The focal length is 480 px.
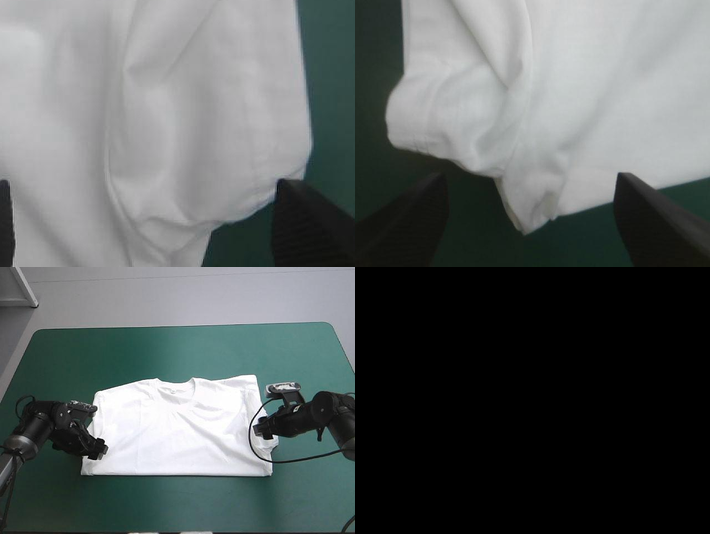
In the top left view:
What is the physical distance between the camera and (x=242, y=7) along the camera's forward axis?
20.7cm

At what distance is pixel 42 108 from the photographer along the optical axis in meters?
0.221

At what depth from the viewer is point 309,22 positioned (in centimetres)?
20.7

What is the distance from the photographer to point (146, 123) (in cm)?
21.3

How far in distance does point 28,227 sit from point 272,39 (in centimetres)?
13.9

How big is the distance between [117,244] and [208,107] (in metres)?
0.074

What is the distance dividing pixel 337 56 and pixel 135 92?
87mm

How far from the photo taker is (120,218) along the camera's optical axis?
218 millimetres

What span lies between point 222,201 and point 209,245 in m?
0.025

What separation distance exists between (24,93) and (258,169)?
0.112 m

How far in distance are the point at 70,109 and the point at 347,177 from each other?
0.124 m

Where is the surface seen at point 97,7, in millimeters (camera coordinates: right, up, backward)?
(-36, 57, -213)

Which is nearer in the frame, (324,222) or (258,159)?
(324,222)

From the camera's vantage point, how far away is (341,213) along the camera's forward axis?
4.13 inches

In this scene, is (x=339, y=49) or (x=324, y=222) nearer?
(x=324, y=222)

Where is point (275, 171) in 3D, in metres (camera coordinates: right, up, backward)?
(0.041, -0.016, -0.211)

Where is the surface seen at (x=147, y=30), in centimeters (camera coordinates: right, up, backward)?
(-1.3, 4.6, -21.2)

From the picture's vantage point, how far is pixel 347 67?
208 mm

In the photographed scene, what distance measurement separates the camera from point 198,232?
22.0 centimetres

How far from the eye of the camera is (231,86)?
0.207 metres

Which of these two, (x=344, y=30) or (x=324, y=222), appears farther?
(x=344, y=30)
